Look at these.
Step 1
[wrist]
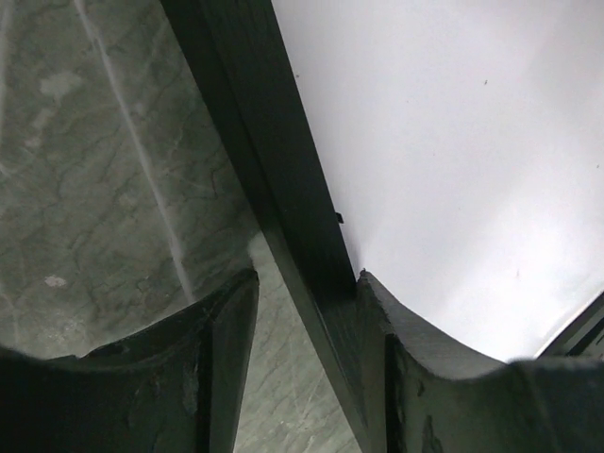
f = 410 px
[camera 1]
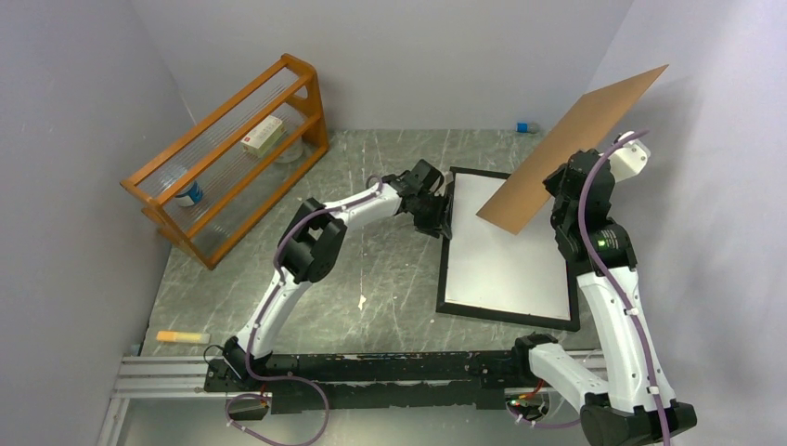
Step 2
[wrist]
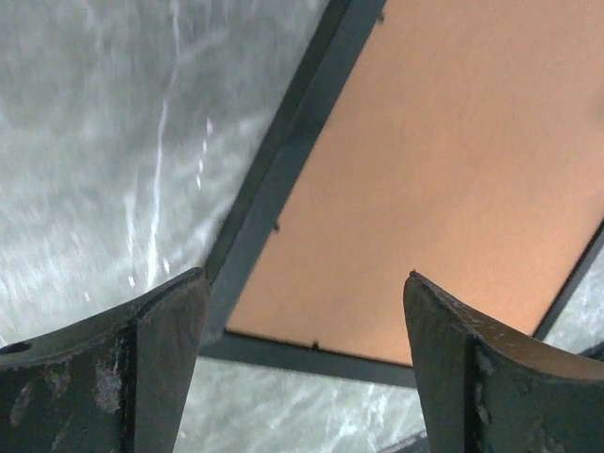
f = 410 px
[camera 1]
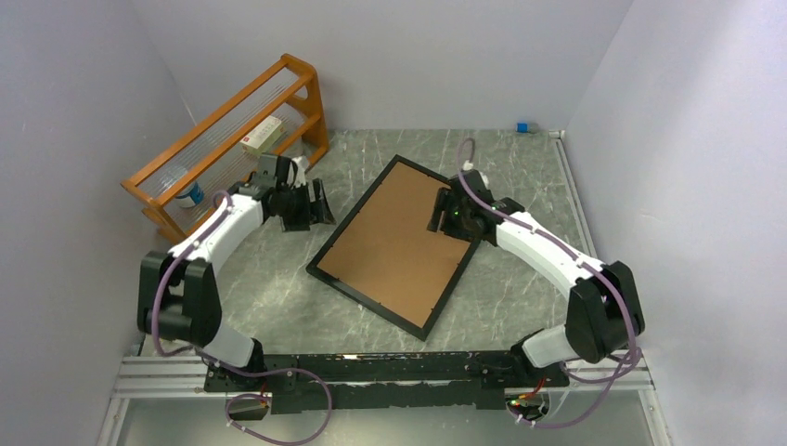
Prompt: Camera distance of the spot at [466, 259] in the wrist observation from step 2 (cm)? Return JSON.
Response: {"estimate_cm": 30.9}

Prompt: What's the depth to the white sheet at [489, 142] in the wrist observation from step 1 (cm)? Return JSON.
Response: {"estimate_cm": 18.8}

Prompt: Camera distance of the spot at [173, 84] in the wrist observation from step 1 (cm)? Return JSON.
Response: {"estimate_cm": 11.4}

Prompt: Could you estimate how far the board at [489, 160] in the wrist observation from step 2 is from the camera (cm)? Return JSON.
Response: {"estimate_cm": 28.2}

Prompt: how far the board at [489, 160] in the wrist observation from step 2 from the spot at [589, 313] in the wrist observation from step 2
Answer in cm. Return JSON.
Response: {"estimate_cm": 31.4}

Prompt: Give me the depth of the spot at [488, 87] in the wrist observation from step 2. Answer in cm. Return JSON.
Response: {"estimate_cm": 26.0}

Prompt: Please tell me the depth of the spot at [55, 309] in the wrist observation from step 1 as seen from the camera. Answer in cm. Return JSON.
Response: {"estimate_cm": 12.1}

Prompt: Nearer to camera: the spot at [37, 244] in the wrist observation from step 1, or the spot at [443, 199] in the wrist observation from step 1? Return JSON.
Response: {"estimate": "spot at [37, 244] in the wrist observation from step 1"}

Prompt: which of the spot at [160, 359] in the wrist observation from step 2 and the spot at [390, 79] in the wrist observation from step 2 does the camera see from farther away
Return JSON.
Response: {"estimate": "spot at [390, 79] in the wrist observation from step 2"}

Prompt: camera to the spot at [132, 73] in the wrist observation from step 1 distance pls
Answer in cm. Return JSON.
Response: {"estimate_cm": 10.8}

